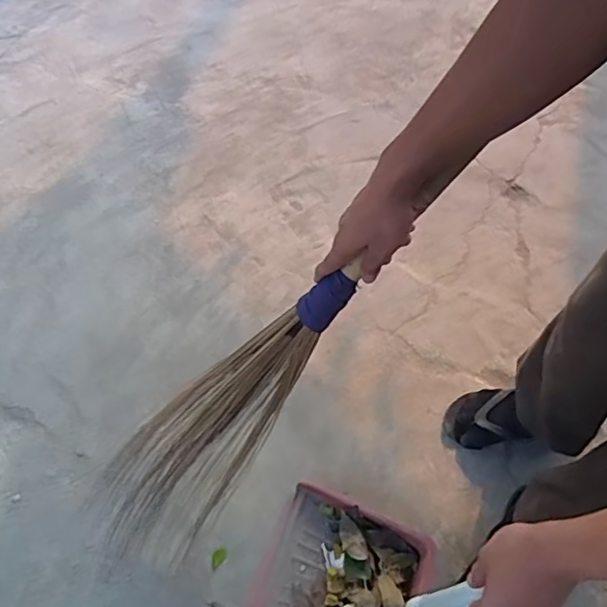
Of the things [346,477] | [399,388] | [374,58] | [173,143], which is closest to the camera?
[346,477]

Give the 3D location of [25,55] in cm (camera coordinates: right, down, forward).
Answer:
(-81.1, -72.5, 165.9)

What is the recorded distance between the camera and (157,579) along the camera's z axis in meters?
0.959

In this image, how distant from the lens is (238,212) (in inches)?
55.02

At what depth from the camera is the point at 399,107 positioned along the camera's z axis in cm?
161.9

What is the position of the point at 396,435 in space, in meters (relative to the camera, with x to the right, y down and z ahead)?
(0.182, 0.259, 1.112)

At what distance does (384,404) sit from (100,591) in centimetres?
60.9

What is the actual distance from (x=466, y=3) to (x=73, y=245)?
1.449 metres

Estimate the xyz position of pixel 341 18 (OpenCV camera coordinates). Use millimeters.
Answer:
(122, -907, 1811)

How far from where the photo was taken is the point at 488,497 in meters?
1.049

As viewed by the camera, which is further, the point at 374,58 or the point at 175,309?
the point at 374,58

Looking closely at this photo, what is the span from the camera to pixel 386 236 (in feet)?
1.834

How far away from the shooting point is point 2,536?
3.300 ft

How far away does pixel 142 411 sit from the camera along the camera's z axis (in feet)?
3.711

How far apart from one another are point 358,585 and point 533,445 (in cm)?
42.3

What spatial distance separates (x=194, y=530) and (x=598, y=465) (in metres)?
0.633

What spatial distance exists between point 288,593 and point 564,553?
63.5 centimetres

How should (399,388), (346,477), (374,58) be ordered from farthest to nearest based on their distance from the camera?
1. (374,58)
2. (399,388)
3. (346,477)

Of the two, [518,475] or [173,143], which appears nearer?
[518,475]

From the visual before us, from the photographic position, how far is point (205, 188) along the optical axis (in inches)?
56.11

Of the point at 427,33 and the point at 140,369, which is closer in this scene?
the point at 140,369

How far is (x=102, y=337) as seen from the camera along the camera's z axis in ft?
3.877

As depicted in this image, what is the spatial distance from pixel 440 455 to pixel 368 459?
5.48 inches
